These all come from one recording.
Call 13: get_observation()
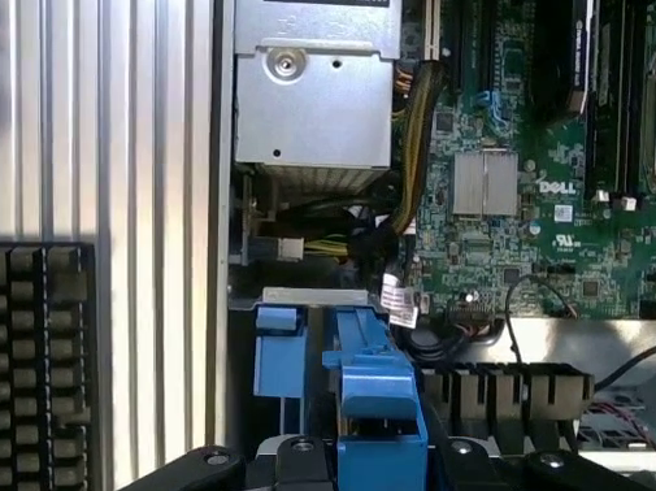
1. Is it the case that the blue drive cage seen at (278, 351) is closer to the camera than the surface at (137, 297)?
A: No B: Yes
B
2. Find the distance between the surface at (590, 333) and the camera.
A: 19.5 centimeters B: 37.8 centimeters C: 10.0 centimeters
B
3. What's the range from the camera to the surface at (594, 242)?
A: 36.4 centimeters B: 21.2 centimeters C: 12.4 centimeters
A
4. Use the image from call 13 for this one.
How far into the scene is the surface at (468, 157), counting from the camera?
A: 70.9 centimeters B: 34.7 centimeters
B
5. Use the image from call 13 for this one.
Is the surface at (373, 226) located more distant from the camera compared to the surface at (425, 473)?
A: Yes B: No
A
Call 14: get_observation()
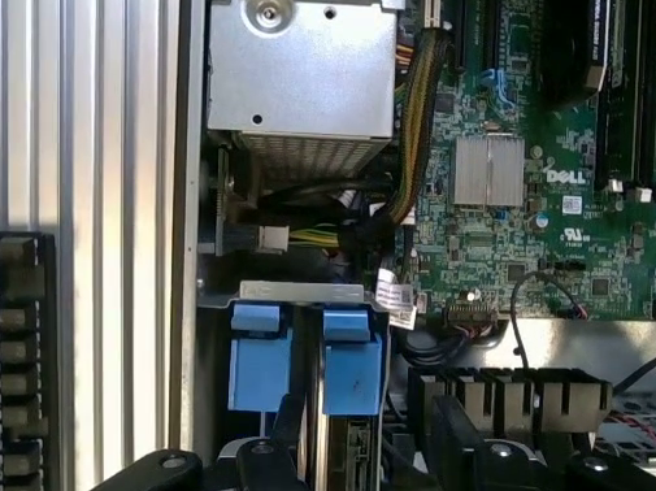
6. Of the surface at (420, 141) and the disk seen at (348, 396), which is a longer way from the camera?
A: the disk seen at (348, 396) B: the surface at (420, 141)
B
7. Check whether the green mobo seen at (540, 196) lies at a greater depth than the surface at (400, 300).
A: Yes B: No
A
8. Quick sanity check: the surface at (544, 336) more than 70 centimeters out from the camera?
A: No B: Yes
A
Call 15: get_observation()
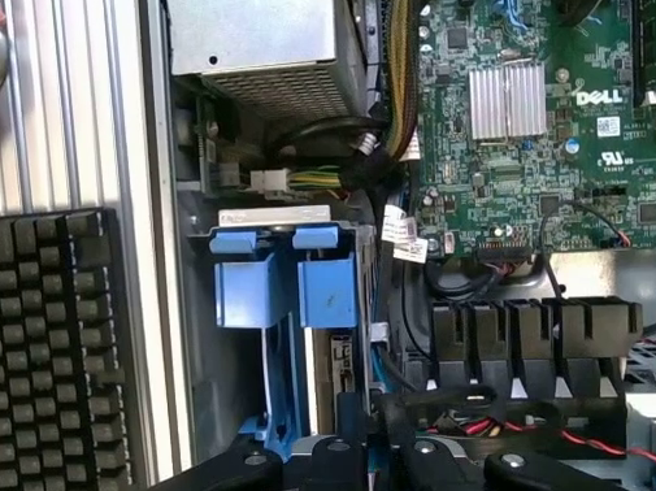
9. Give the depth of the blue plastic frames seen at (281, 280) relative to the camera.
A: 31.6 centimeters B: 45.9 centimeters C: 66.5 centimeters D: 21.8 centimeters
D
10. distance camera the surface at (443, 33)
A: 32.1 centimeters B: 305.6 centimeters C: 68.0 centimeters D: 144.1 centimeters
A
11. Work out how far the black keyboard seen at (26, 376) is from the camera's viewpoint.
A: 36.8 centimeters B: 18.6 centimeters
A
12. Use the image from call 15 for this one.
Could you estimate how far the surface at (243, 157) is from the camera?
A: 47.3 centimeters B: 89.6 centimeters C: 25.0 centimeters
C
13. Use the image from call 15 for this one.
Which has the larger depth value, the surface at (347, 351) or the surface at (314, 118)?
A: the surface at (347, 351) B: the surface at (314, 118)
B
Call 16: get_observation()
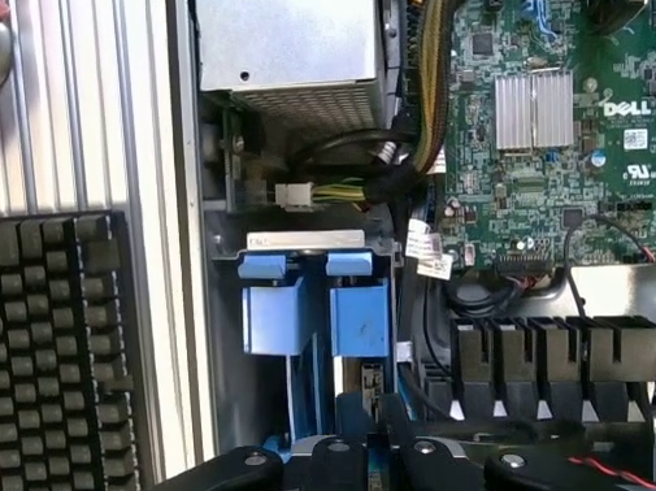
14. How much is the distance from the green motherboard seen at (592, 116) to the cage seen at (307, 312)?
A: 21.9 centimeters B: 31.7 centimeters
A
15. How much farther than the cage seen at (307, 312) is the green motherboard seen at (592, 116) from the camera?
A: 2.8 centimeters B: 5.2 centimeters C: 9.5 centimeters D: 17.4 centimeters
C
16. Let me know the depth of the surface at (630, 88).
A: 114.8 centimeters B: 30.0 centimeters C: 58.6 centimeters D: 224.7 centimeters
B
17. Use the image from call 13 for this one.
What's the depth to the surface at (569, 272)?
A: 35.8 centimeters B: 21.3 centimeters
A
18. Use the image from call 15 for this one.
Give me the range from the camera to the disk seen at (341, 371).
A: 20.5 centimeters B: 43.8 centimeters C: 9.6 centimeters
A
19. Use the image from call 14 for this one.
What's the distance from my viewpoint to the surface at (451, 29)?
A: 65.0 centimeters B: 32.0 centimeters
B
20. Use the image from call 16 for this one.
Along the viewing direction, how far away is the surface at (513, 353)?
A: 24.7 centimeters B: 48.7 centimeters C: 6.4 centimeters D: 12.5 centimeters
A
